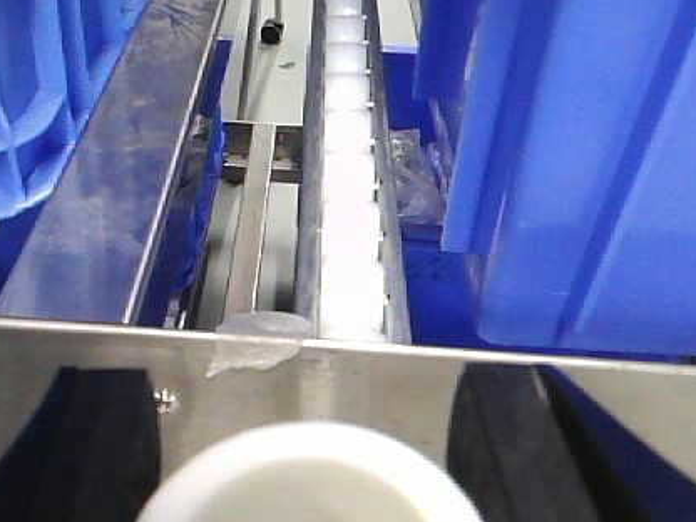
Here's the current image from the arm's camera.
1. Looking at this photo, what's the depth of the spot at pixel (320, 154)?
I'd say 12.7 in.
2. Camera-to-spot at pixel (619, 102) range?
Around 8.7 in.
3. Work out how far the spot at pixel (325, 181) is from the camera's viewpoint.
Roughly 11.9 in from the viewpoint.
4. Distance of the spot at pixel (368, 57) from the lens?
Around 15.5 in.
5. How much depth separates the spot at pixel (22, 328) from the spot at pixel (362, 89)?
Around 5.4 in, I think.
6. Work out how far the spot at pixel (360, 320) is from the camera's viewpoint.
Its depth is about 9.6 in.
